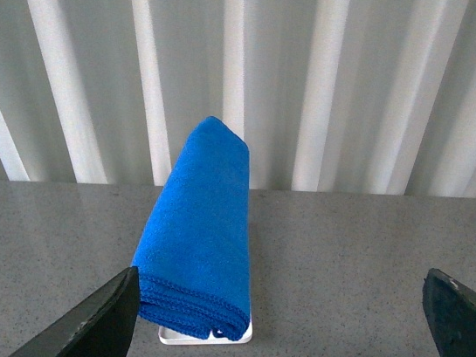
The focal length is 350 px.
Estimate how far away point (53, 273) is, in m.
0.48
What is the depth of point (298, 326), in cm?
42.4
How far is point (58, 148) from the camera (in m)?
0.71
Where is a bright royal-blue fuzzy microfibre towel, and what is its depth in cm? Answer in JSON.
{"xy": [191, 256], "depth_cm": 27.8}
